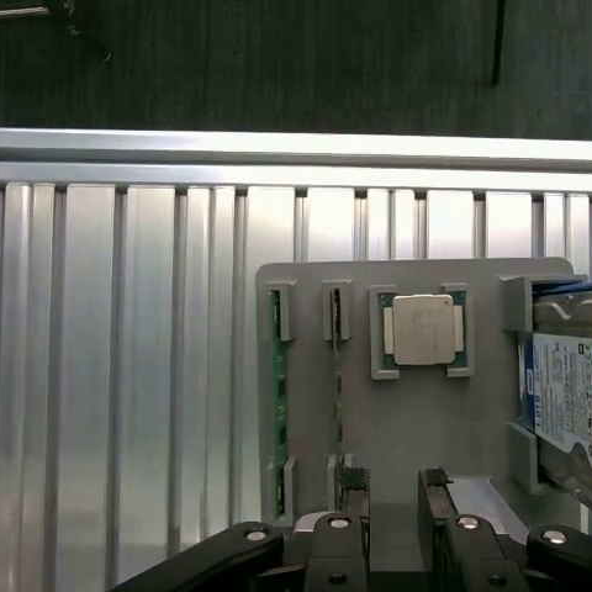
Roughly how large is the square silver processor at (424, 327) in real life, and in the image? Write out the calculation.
Real span: about 4.3 cm
Edge pixels: (424, 295), (424, 364)
Apparent span = 364 - 295 = 69 px
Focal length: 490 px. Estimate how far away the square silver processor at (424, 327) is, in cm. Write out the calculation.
Distance from the camera = focal length * real span / apparent span = 490 * 4.3 / 69 = 30.5 cm
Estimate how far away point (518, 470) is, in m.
0.298
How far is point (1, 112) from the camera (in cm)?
113.0
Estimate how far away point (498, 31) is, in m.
1.113
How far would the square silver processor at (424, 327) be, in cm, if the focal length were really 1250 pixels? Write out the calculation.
Distance from the camera = focal length * real span / apparent span = 1250 * 4.3 / 69 = 77.9 cm
